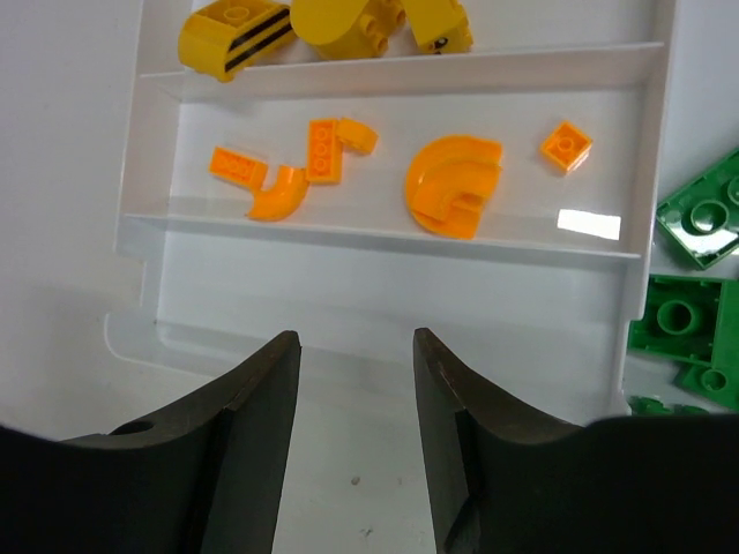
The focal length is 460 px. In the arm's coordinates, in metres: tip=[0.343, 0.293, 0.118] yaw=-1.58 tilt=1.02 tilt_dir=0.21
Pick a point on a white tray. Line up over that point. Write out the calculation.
White tray: pixel (535, 300)
Going straight down, the gripper lands at: (420, 334)
Error right in the image ≈ 0.056 m
Error up in the image ≈ 0.016 m
Image right, in the arm's axes = (cos(yaw), sin(yaw)) = (cos(-1.58), sin(-1.58)) = (-0.009, -1.000)
Image up, in the arm's axes = (-sin(yaw), cos(yaw)) = (1.000, -0.009)
Move = error right × image right + error up × image up = 0.056 × (-0.009, -1.000) + 0.016 × (1.000, -0.009) = (0.015, -0.056) m
Goal = tip + move = (0.343, 0.293) + (0.015, -0.056) = (0.358, 0.237) m
Length of the move = √(0.015² + (-0.056)²) = 0.058 m
Lined up before moving (within 0.02 m)? 0.058 ≥ 0.02, so no
